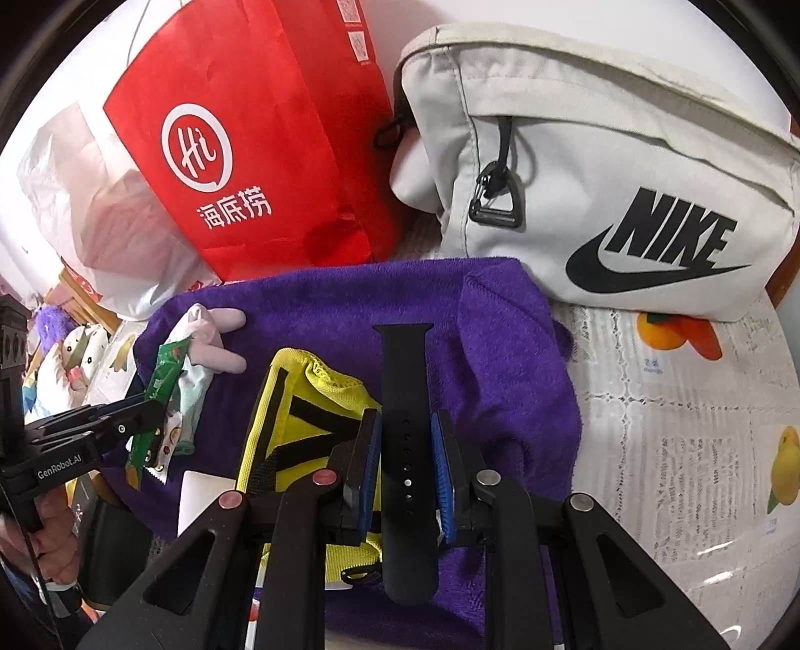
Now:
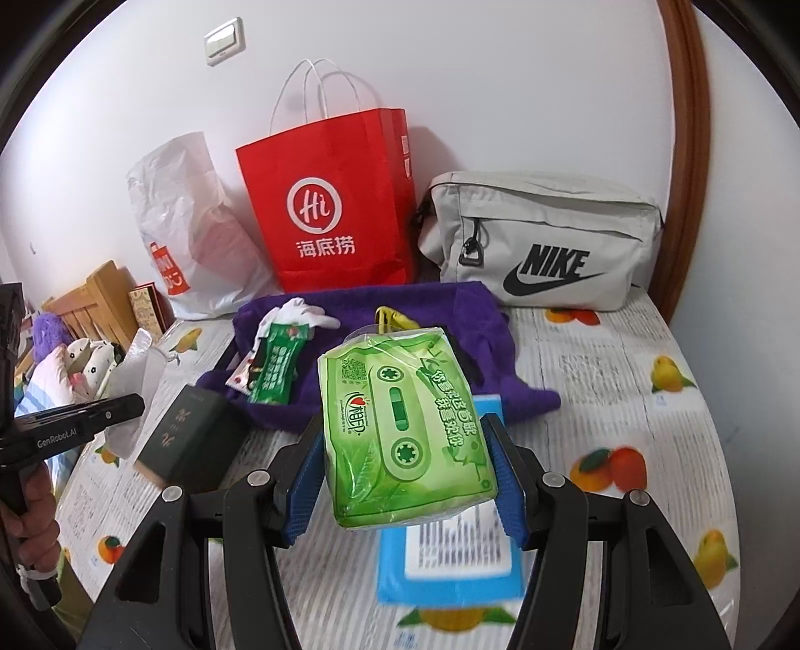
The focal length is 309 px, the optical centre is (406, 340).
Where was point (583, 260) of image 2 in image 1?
[725, 238]
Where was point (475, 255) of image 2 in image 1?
[506, 203]
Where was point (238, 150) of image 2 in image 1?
[104, 106]
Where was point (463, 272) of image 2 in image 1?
[481, 237]
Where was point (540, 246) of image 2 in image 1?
[655, 195]
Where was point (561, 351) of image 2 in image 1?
[663, 428]
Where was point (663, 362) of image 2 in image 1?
[788, 439]
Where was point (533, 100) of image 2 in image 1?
out of view
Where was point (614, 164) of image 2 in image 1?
out of view
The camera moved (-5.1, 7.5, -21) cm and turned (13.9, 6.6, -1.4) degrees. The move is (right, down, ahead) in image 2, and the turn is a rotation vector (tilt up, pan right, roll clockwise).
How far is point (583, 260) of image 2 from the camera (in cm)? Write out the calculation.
Match in image 1: (725, 238)
Lens distortion: too large to triangulate
Depth by eye ≈ 34.1 cm
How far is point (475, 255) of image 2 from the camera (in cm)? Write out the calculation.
Match in image 1: (506, 203)
Lens distortion: too large to triangulate
Depth by eye ≈ 38.6 cm
